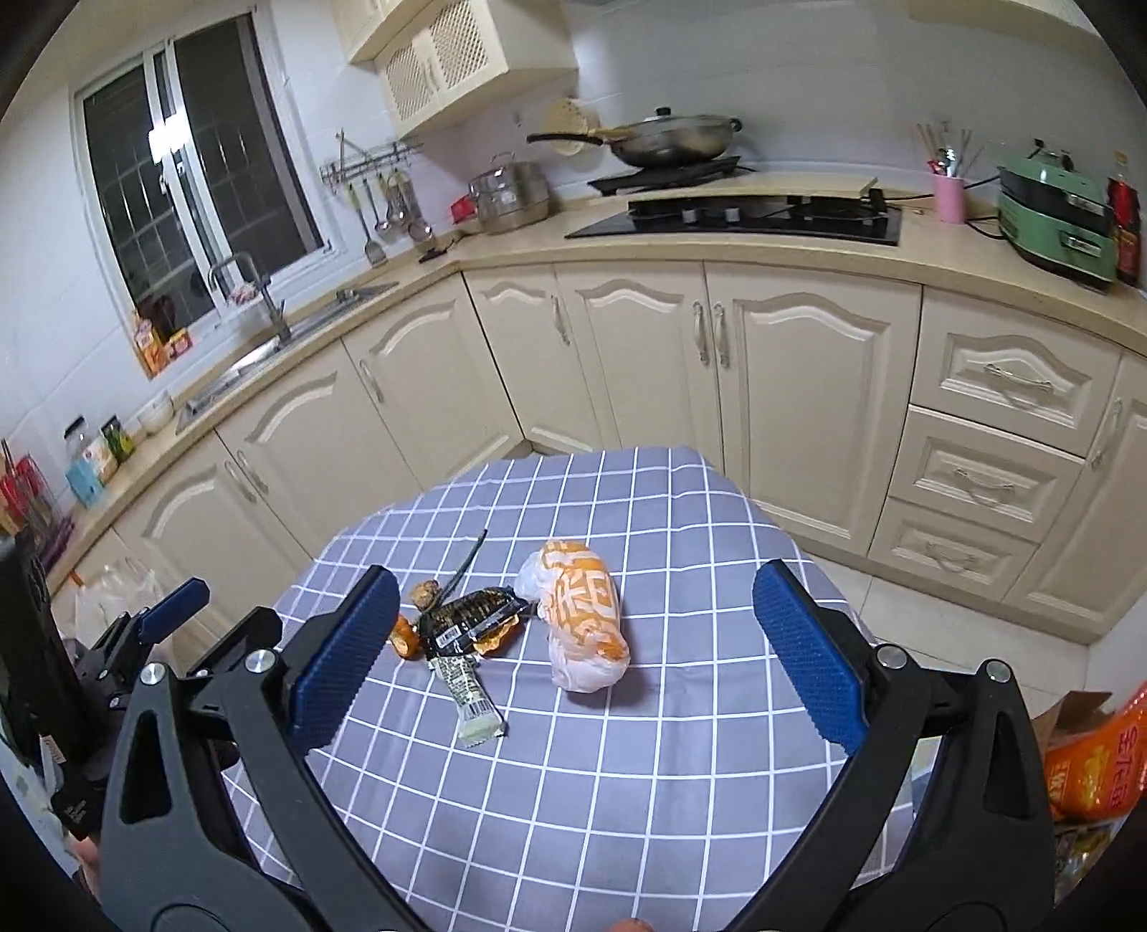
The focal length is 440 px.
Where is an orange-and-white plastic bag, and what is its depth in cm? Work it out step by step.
Location: (571, 587)
Edge pixels: (548, 626), (617, 597)
Apparent span = sqrt((617 - 548)^2 + (626 - 597)^2) = 75 px
True span ≈ 4.7 cm
Depth = focal length * true span / apparent span = 440 * 4.7 / 75 = 27.6 cm
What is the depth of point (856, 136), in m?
0.756
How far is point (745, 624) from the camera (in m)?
0.259
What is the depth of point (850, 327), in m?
0.623
